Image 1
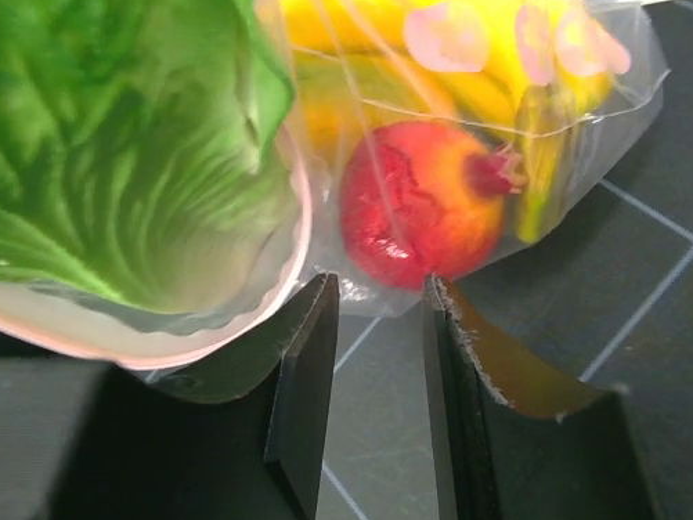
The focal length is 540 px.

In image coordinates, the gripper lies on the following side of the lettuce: right.
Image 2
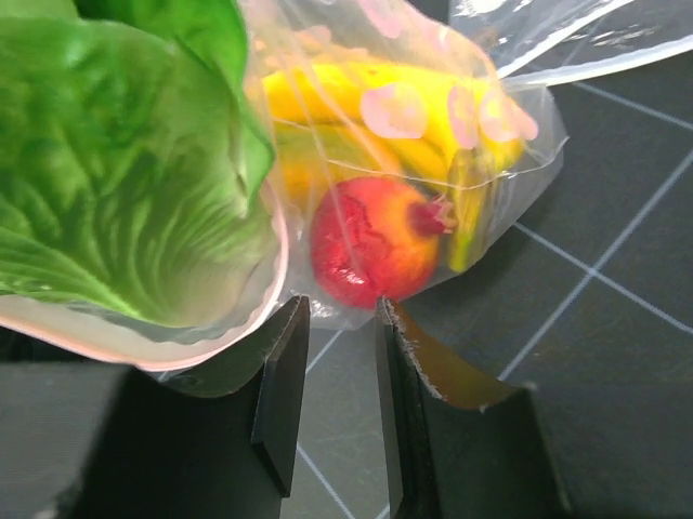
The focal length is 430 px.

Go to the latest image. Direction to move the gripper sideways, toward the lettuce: left.
